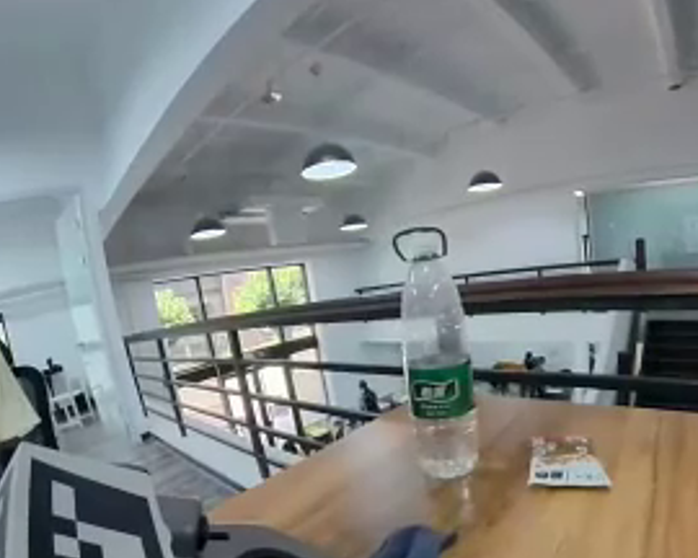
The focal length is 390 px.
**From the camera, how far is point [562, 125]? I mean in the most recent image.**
495 centimetres

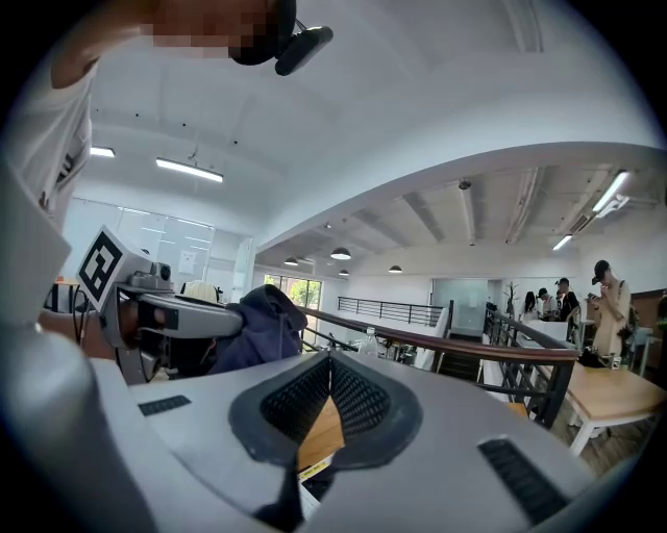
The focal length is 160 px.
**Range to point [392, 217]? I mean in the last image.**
407 centimetres

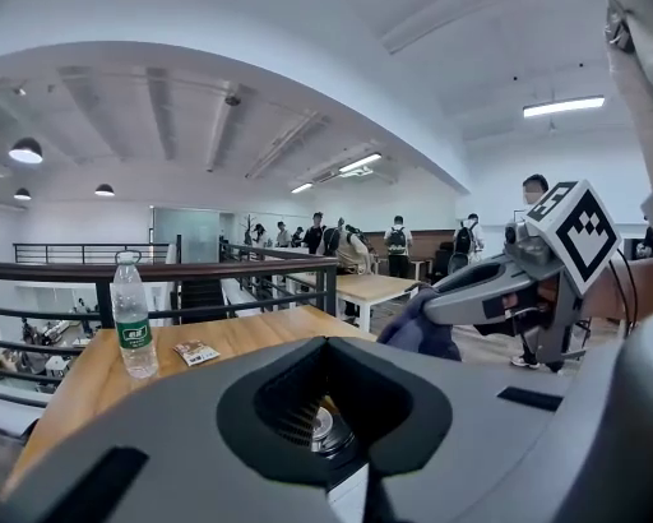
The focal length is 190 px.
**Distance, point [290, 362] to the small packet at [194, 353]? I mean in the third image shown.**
59 centimetres

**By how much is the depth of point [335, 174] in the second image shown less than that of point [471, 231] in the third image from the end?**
438 centimetres

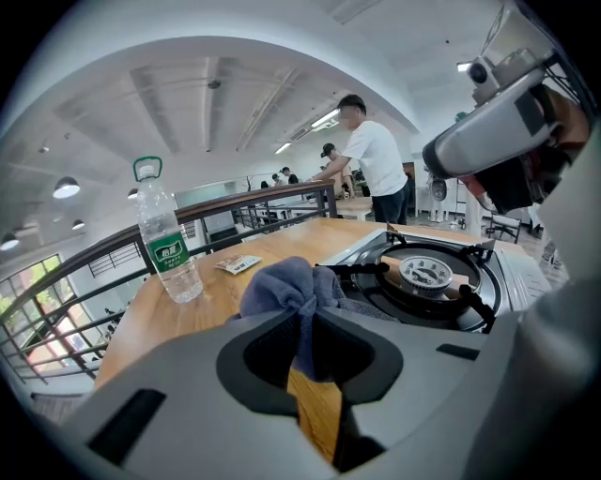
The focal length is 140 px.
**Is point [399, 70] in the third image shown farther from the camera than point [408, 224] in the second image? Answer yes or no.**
no

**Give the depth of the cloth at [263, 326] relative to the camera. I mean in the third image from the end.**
15 centimetres

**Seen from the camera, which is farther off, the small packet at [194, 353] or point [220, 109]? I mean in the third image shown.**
point [220, 109]

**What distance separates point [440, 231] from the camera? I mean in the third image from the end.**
434 centimetres

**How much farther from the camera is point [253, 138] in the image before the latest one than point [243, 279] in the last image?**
331 centimetres

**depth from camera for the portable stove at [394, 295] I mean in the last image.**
12 centimetres

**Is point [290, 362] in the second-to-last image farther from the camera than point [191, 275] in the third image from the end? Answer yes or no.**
no

